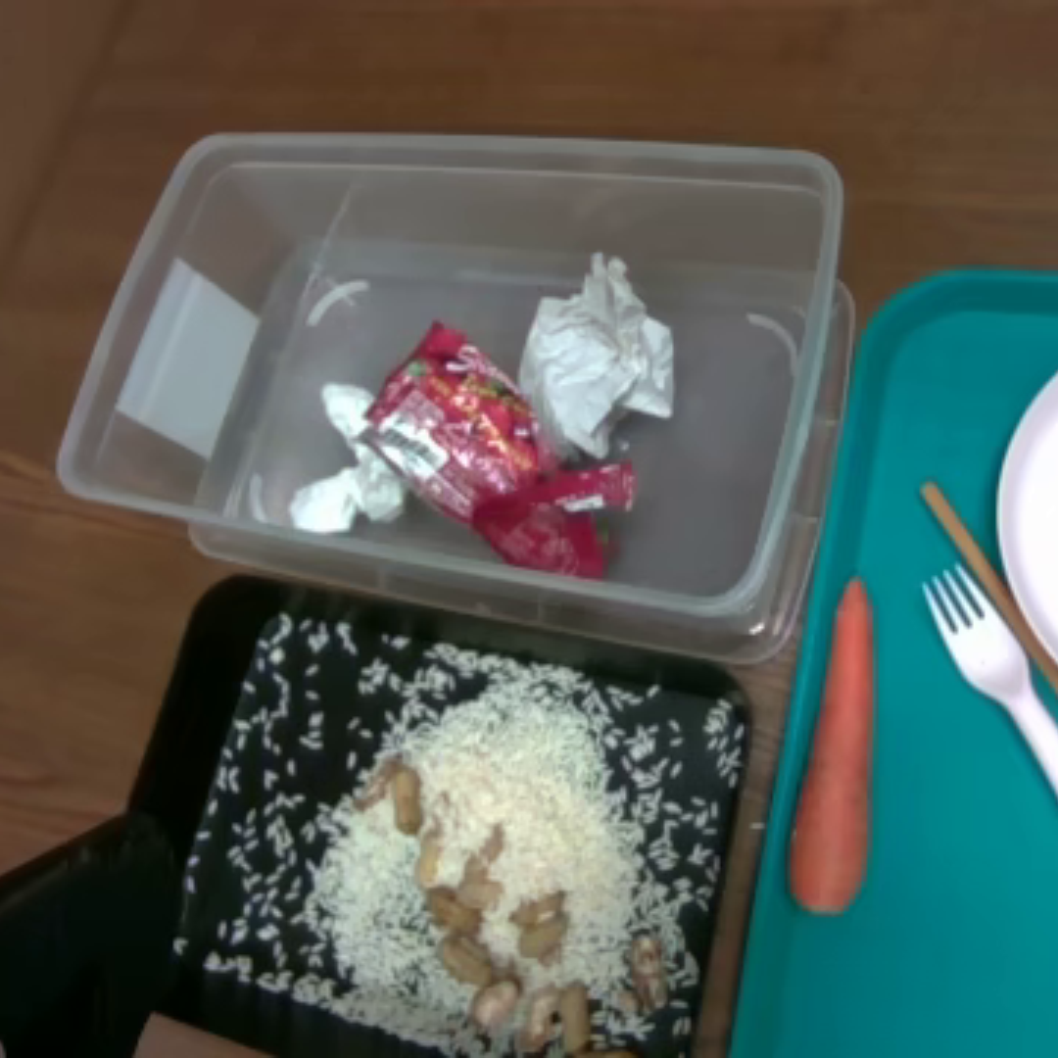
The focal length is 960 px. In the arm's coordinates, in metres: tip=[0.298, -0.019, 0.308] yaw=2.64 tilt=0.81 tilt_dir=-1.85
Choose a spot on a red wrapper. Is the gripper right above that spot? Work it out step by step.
Red wrapper: at (459, 439)
Spot straight below the gripper: (802, 863)
Gap right in the image ≈ -0.139 m
Gap up in the image ≈ 0.177 m
Image right, in the arm's axes = (cos(yaw), sin(yaw)) = (cos(2.64), sin(2.64)) = (-0.877, 0.481)
Image up, in the arm's axes = (-sin(yaw), cos(yaw)) = (-0.481, -0.877)
Move = gap right × image right + gap up × image up = -0.139 × (-0.877, 0.481) + 0.177 × (-0.481, -0.877) = (0.037, -0.222) m
New position = tip + move = (0.298, -0.019) + (0.037, -0.222) = (0.335, -0.241) m
Length of the move = √(0.037² + (-0.222)²) = 0.225 m
Lined up (within 0.02 m)? 0.225 ≥ 0.02, so no
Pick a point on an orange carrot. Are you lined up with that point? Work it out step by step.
Orange carrot: at (839, 780)
Spot straight below the gripper: (802, 863)
Gap right in the image ≈ 0.015 m
Gap up in the image ≈ 0.031 m
Image right, in the arm's axes = (cos(yaw), sin(yaw)) = (cos(2.64), sin(2.64)) = (-0.877, 0.481)
Image up, in the arm's axes = (-sin(yaw), cos(yaw)) = (-0.481, -0.877)
Move = gap right × image right + gap up × image up = 0.015 × (-0.877, 0.481) + 0.031 × (-0.481, -0.877) = (-0.028, -0.020) m
New position = tip + move = (0.298, -0.019) + (-0.028, -0.020) = (0.270, -0.039) m
Length of the move = √((-0.028)² + (-0.020)²) = 0.034 m
Lined up (within 0.02 m)? 0.034 ≥ 0.02, so no
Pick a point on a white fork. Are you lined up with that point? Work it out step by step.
White fork: at (980, 645)
Spot straight below the gripper: (802, 863)
Gap right in the image ≈ 0.074 m
Gap up in the image ≈ 0.084 m
Image right, in the arm's axes = (cos(yaw), sin(yaw)) = (cos(2.64), sin(2.64)) = (-0.877, 0.481)
Image up, in the arm's axes = (-sin(yaw), cos(yaw)) = (-0.481, -0.877)
Move = gap right × image right + gap up × image up = 0.074 × (-0.877, 0.481) + 0.084 × (-0.481, -0.877) = (-0.105, -0.038) m
New position = tip + move = (0.298, -0.019) + (-0.105, -0.038) = (0.193, -0.057) m
Length of the move = √((-0.105)² + (-0.038)²) = 0.112 m
Lined up (within 0.02 m)? 0.112 ≥ 0.02, so no
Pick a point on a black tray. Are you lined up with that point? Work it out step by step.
Black tray: at (242, 1012)
Spot straight below the gripper: (802, 863)
Gap right in the image ≈ -0.250 m
Gap up in the image ≈ -0.064 m
Image right, in the arm's axes = (cos(yaw), sin(yaw)) = (cos(2.64), sin(2.64)) = (-0.877, 0.481)
Image up, in the arm's axes = (-sin(yaw), cos(yaw)) = (-0.481, -0.877)
Move = gap right × image right + gap up × image up = -0.250 × (-0.877, 0.481) + (-0.064) × (-0.481, -0.877) = (0.250, -0.064) m
New position = tip + move = (0.298, -0.019) + (0.250, -0.064) = (0.548, -0.083) m
Length of the move = √(0.250² + (-0.064)²) = 0.258 m
Lined up (within 0.02 m)? 0.258 ≥ 0.02, so no
